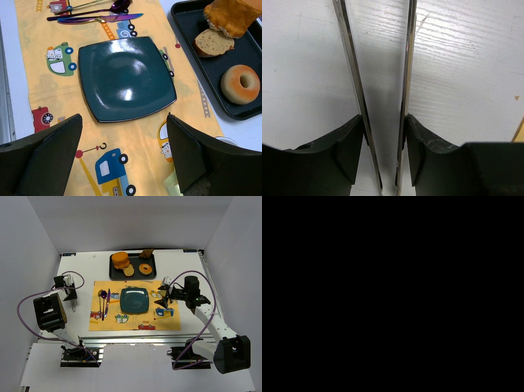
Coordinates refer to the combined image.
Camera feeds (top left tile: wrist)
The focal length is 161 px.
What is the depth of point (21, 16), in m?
0.373
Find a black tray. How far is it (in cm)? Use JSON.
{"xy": [204, 71], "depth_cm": 36.7}
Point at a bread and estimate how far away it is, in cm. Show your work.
Position in the image: (214, 42)
Endpoints: (199, 34), (226, 50)
Size in pixels = sqrt((226 - 199)**2 + (50 - 34)**2) = 31 px
Actual size ~ 7.8 cm
Depth = focal length * actual size / size in pixels = 161 * 7.8 / 31 = 40.5 cm
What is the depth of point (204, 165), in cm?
7.7
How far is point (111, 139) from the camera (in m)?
0.305
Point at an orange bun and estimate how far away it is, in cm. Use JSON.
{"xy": [233, 15], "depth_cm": 36.7}
